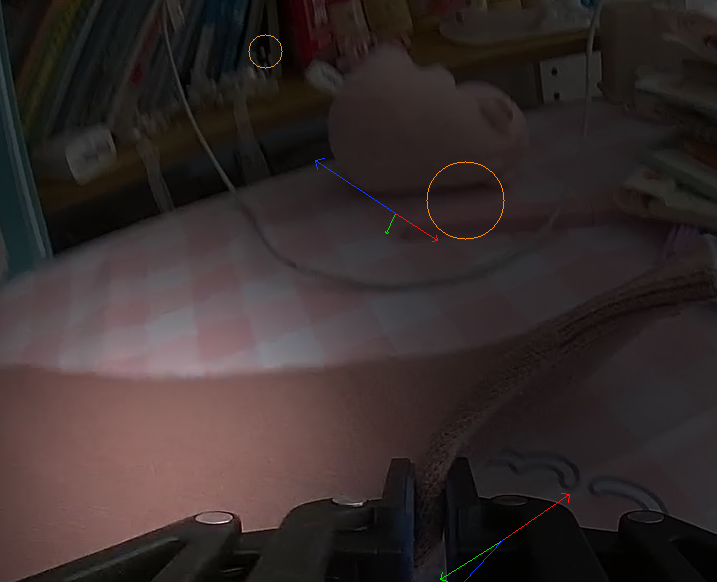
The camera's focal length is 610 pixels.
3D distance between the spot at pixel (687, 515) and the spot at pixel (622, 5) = 15.5 inches.
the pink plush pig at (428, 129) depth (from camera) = 12.7 inches.
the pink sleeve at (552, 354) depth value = 4.6 inches.
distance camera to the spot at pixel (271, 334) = 10.8 inches.
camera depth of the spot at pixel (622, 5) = 16.0 inches.
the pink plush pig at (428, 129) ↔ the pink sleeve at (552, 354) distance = 9.0 inches.
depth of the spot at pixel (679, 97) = 10.5 inches.
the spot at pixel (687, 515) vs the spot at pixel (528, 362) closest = The spot at pixel (528, 362).
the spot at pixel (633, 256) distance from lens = 10.4 inches.
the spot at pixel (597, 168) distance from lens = 13.4 inches.
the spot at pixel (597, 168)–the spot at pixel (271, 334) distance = 8.3 inches.
